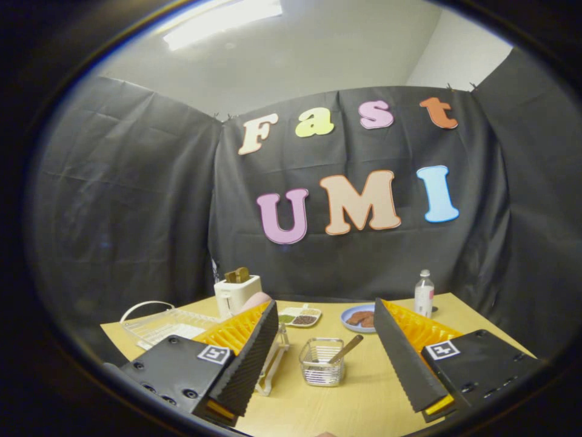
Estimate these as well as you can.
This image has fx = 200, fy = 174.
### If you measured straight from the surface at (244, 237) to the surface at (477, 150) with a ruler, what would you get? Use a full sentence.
The vector from the surface at (244, 237) to the surface at (477, 150) has a length of 137 cm.

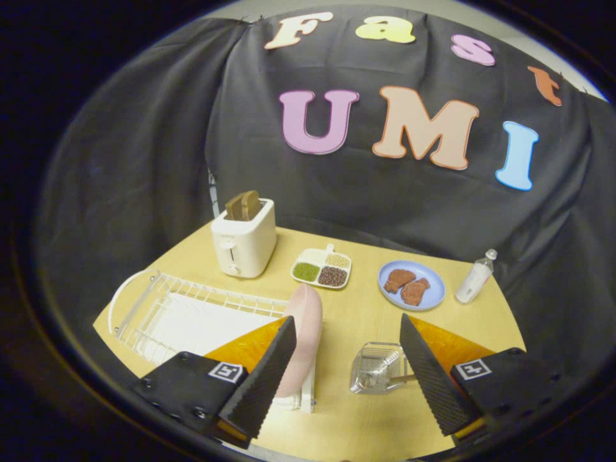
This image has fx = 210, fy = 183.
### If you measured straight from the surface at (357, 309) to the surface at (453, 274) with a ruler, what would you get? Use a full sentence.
The vector from the surface at (357, 309) to the surface at (453, 274) has a length of 37 cm.

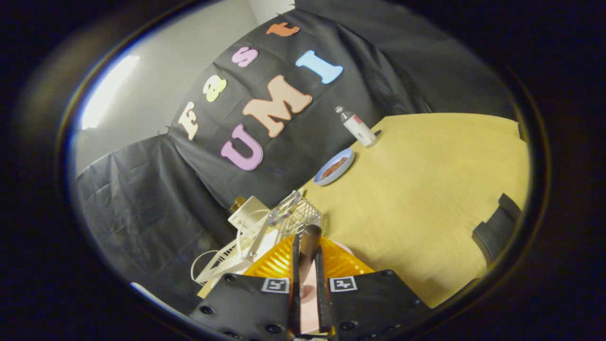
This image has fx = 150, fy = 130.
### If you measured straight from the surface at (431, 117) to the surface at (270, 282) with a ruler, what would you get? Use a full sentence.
The vector from the surface at (431, 117) to the surface at (270, 282) has a length of 51 cm.

